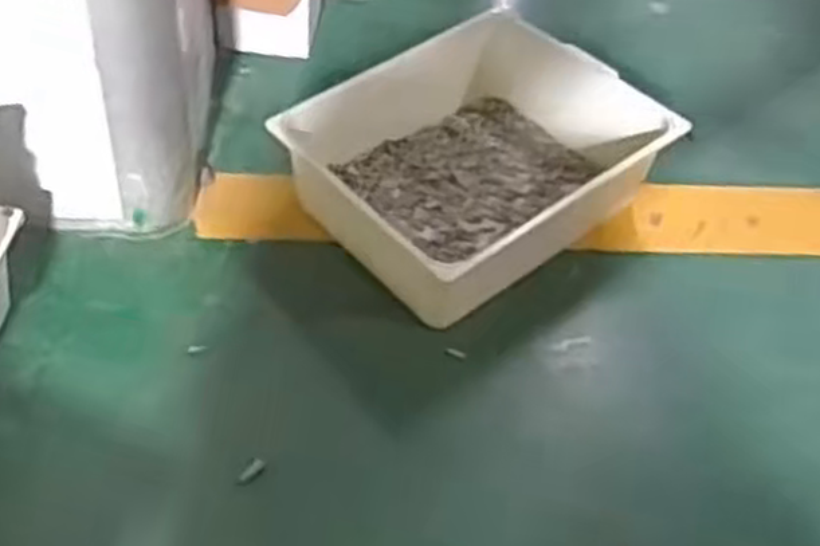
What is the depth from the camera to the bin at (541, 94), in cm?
115.5
